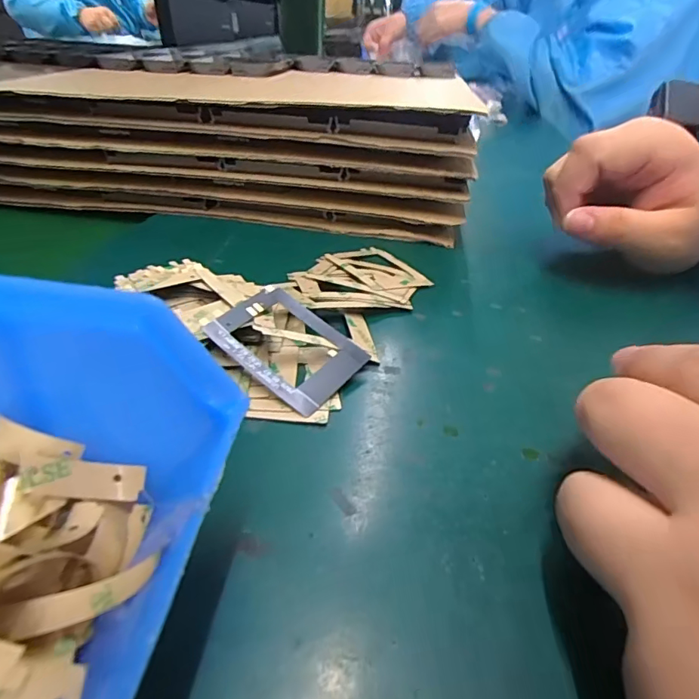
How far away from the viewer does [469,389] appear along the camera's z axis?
190 millimetres

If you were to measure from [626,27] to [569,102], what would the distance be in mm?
110

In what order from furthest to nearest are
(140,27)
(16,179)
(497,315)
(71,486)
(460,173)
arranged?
(140,27)
(16,179)
(460,173)
(497,315)
(71,486)

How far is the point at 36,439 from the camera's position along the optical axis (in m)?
0.110

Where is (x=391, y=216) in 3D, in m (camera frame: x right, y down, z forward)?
(0.026, -0.083, 0.308)

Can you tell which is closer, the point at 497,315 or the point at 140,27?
the point at 497,315

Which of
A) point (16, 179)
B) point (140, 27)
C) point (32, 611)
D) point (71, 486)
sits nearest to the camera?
point (32, 611)

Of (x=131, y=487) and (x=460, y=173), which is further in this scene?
(x=460, y=173)

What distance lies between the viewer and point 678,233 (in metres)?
0.258

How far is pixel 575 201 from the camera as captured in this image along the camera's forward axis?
261mm

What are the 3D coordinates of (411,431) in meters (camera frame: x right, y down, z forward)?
(0.021, 0.028, 0.169)

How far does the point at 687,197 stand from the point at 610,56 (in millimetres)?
614

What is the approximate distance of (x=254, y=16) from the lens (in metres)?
1.299

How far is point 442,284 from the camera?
10.38 inches

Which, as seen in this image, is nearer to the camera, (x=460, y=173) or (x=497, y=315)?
(x=497, y=315)

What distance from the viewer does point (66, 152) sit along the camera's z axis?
30.9 cm

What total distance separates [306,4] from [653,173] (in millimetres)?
509

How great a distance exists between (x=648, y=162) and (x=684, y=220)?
0.121ft

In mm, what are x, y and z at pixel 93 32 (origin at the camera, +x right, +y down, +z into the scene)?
(-846, -1051, 1635)

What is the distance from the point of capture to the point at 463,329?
22.8 cm

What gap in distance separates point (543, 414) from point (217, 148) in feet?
0.783

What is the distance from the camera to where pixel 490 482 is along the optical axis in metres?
0.150

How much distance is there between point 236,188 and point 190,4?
884mm
